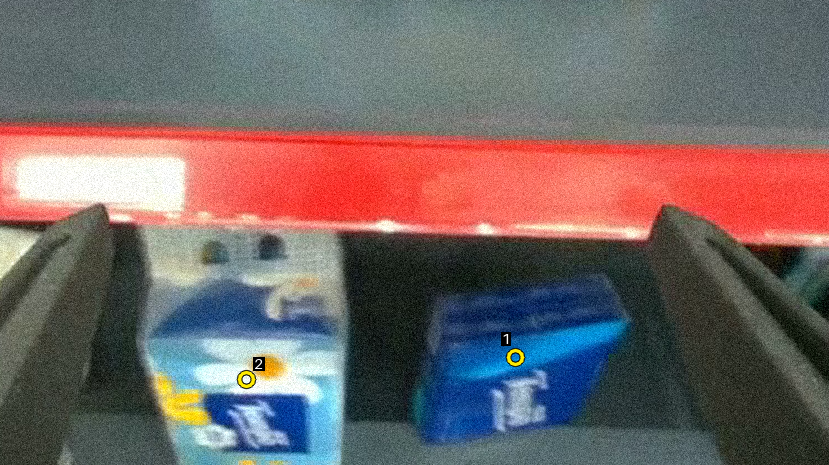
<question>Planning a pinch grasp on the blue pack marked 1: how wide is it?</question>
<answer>Best guess: 15.4 centimeters.</answer>
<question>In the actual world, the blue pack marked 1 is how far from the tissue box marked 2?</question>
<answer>The distance is about 20.5 centimeters.</answer>
